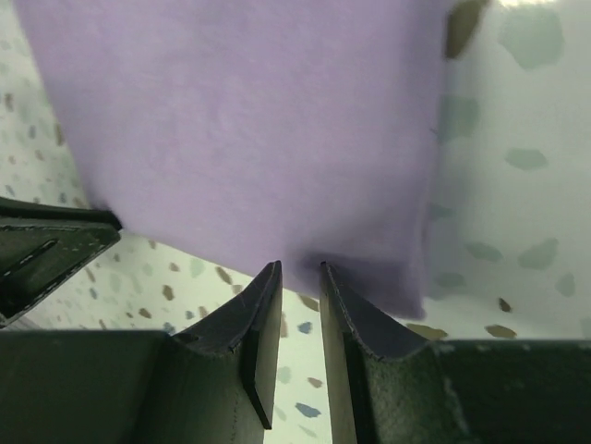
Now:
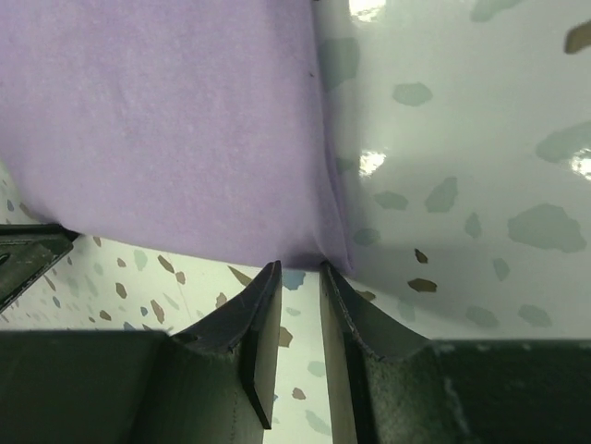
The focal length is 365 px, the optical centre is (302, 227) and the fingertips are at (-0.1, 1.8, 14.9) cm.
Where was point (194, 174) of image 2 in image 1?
[273, 203]
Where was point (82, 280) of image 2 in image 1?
[127, 277]
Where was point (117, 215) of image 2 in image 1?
[185, 225]
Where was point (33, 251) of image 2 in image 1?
[81, 238]
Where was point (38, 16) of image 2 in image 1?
[143, 35]
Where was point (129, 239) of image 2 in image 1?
[189, 249]
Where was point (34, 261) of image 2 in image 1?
[80, 249]
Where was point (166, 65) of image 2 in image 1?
[271, 97]
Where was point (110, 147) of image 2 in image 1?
[189, 160]
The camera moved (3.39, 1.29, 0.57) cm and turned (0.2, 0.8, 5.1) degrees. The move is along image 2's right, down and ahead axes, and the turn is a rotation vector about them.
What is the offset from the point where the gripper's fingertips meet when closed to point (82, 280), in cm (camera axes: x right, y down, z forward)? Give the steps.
Match in image 1: (127, 277)
Lens distortion: small
With the camera's turn undone = (127, 277) rotated by (-0.2, -0.8, -5.1) degrees = (126, 294)
Disparity in x = 126 - 82 = 44 px
Pixels from centre = 126 - 302 = -176 px
Depth = (focal length · move right - pixels from centre · move ahead) / disparity = (365 · 3.39 - (-176) · 0.57) / 44 = (1237.35 - (-100.32)) / 44 = 1337.67 / 44 = 30.4 cm
Right of the camera ≈ -18.6 cm
Down from the camera ≈ 4.5 cm
Offset = (right, down, depth) - fingertips = (-18.6, 4.5, 30.4) - (-0.1, 1.8, 14.9) = (-18.5, 2.7, 15.5) cm
Would closing now pinch that exact spot? no
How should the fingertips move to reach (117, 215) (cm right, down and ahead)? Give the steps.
Match in image 1: (185, 225)
Lens distortion: small
With the camera's turn undone = (185, 225) rotated by (-0.2, -0.8, -5.1) degrees = (180, 237)
Disparity in x = 180 - 117 = 63 px
Pixels from centre = 180 - 302 = -122 px
Depth = (focal length · move right - pixels from centre · move ahead) / disparity = (365 · 3.39 - (-122) · 0.57) / 63 = (1237.35 - (-69.54)) / 63 = 1306.89 / 63 = 20.7 cm
Right of the camera ≈ -10.6 cm
Down from the camera ≈ -0.7 cm
Offset = (right, down, depth) - fingertips = (-10.6, -0.7, 20.7) - (-0.1, 1.8, 14.9) = (-10.5, -2.5, 5.8) cm
Would closing now pinch that exact spot? no
